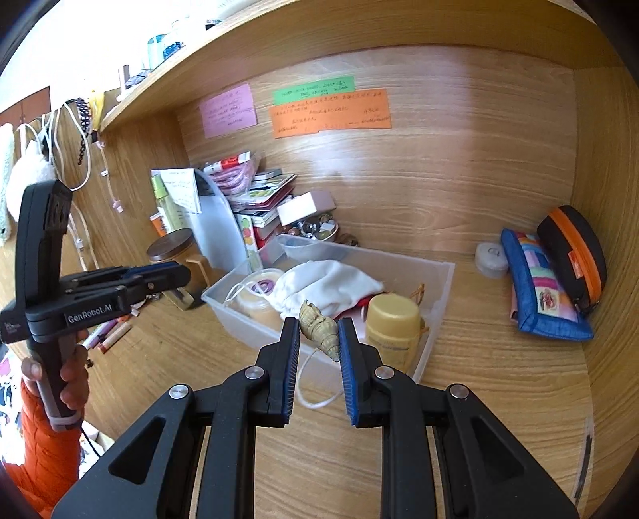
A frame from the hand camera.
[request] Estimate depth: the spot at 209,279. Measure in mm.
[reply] roughly 348mm
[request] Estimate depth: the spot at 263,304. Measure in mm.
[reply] roughly 267mm
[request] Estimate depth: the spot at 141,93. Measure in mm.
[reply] roughly 201mm
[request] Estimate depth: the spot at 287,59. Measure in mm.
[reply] roughly 272mm
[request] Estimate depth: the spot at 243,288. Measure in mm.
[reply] roughly 296mm
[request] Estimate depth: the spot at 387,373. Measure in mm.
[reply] roughly 77mm
